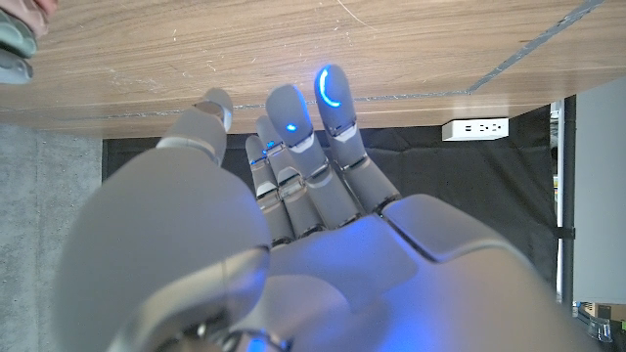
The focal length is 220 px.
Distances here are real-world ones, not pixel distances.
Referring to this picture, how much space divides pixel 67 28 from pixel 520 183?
94.9cm

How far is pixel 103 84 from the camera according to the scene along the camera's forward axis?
0.386 meters

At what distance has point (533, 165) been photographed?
59.3 centimetres

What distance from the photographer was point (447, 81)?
0.372 meters

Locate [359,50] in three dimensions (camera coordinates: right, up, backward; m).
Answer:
(0.067, 0.156, -0.284)

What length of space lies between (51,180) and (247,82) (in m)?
0.898

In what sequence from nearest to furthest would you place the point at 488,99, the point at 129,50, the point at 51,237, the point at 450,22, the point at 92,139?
1. the point at 450,22
2. the point at 129,50
3. the point at 488,99
4. the point at 51,237
5. the point at 92,139

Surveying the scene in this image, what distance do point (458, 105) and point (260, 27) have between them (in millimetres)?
454

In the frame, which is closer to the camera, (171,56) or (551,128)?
(171,56)

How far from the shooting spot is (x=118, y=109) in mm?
514

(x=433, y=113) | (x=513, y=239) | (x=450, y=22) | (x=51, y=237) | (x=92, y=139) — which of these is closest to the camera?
(x=450, y=22)

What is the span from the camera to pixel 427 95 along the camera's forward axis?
0.433m

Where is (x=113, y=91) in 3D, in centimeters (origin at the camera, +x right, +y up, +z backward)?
(-37.0, 15.7, -41.7)

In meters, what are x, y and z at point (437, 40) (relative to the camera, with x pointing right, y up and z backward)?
(0.156, 0.156, -0.263)

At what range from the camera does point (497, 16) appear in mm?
224

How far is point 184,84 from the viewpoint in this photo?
0.386m

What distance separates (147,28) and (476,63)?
0.429 meters

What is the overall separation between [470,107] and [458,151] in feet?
0.639

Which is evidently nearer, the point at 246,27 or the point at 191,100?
the point at 246,27

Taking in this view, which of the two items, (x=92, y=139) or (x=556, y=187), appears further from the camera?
(x=92, y=139)

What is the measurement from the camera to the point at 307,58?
11.93 inches

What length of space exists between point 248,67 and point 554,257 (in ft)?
2.896

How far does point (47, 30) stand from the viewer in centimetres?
24.8
